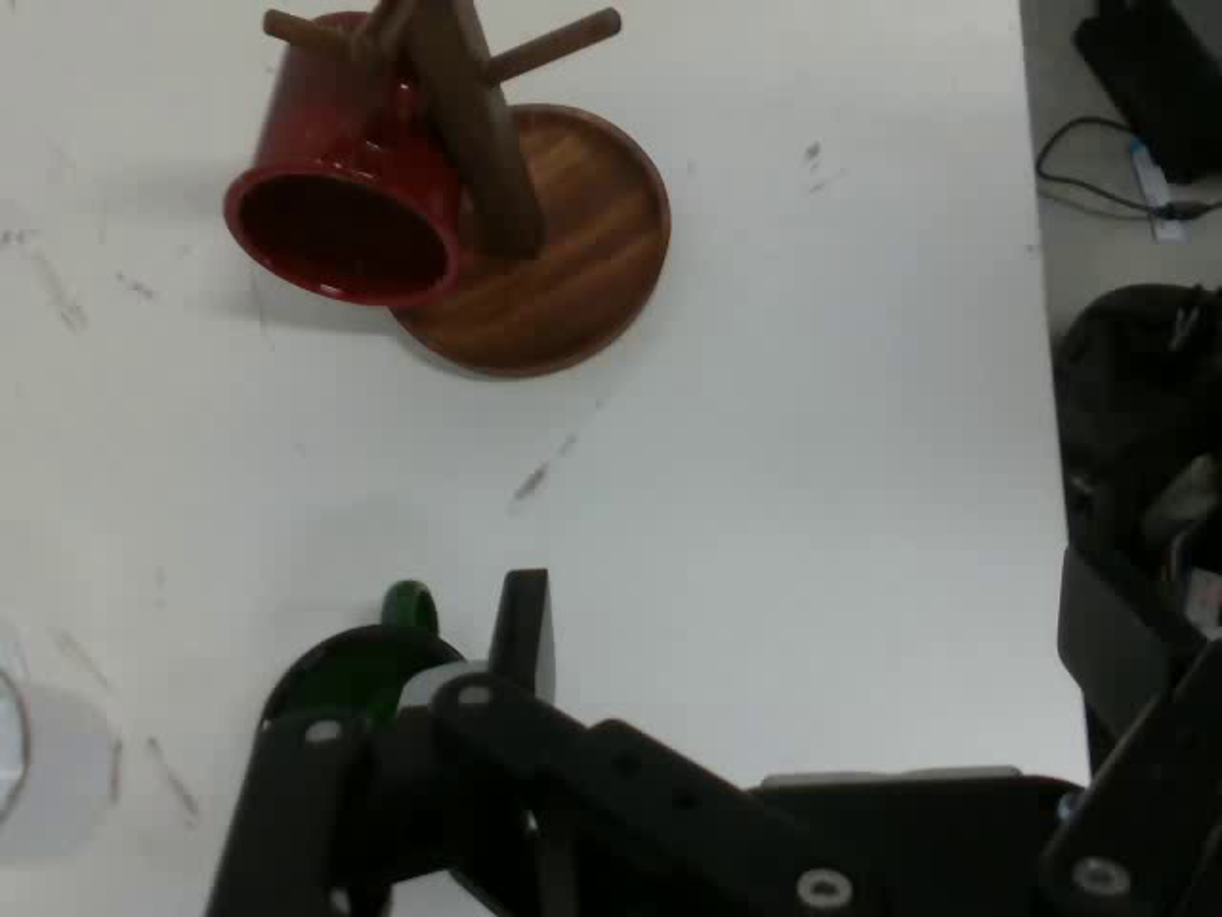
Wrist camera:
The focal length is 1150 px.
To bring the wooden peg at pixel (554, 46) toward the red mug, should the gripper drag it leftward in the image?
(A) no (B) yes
B
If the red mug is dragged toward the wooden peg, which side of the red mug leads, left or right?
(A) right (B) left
A
